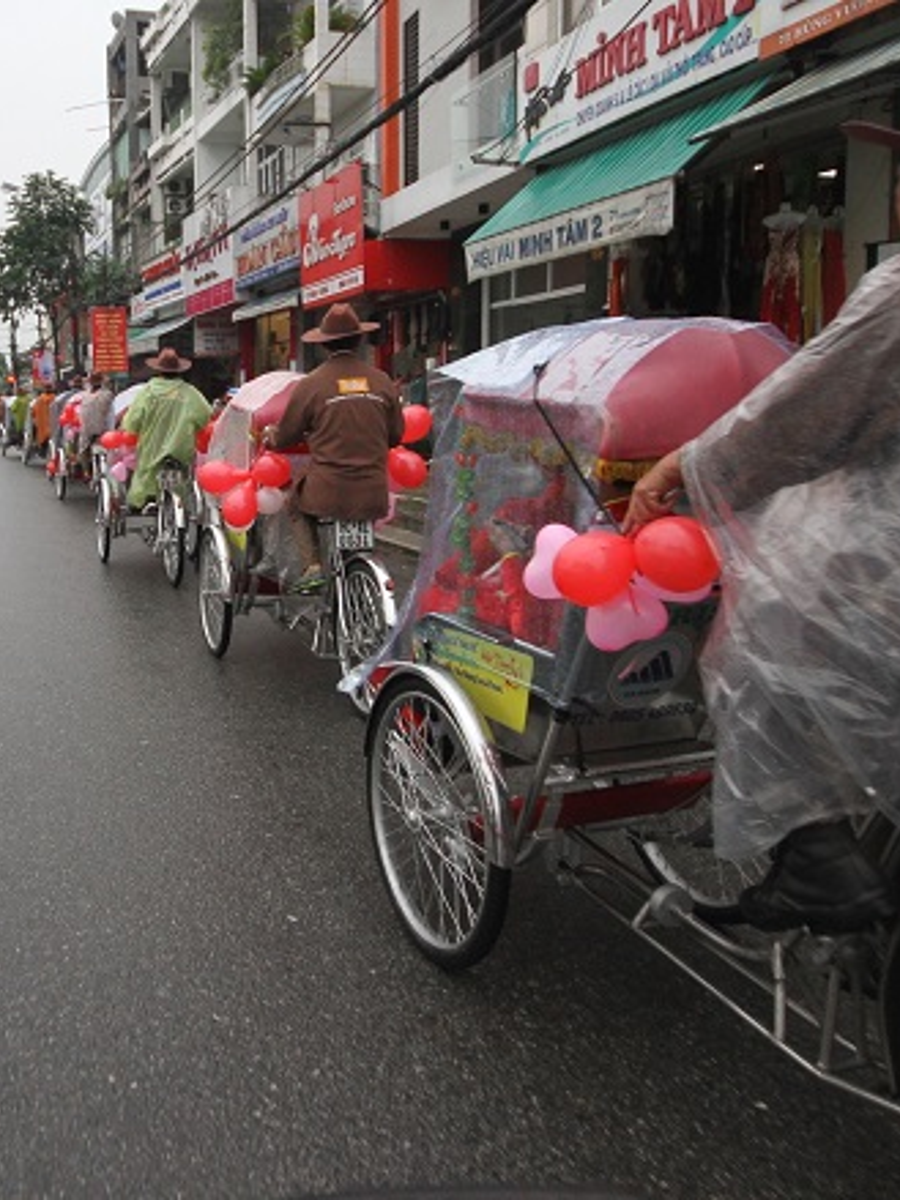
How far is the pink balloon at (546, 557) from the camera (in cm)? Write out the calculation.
Endpoints: (556, 523), (540, 600)
Actual size ≈ 16.9 cm
Apparent size = √((556 - 540)² + (600 - 523)²) = 79 px
Focal length ≈ 1300 px
Depth = focal length · actual size / apparent size = 1300 · 16.9 / 79 = 278.1 cm
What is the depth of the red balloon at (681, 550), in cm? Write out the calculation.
Endpoints: (634, 556), (716, 556)
Actual size ≈ 15.8 cm
Apparent size = 716 - 634 = 82 px
Depth = focal length · actual size / apparent size = 1300 · 15.8 / 82 = 250.5 cm
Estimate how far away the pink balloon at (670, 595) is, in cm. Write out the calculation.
Endpoints: (632, 584), (708, 597)
Actual size ≈ 15.9 cm
Apparent size = √((708 - 632)² + (597 - 584)²) = 77 px
Depth = focal length · actual size / apparent size = 1300 · 15.9 / 77 = 268.4 cm
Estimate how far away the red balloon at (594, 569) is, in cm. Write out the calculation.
Endpoints: (552, 568), (636, 568)
Actual size ≈ 16.6 cm
Apparent size = 636 - 552 = 84 px
Depth = focal length · actual size / apparent size = 1300 · 16.6 / 84 = 256.9 cm
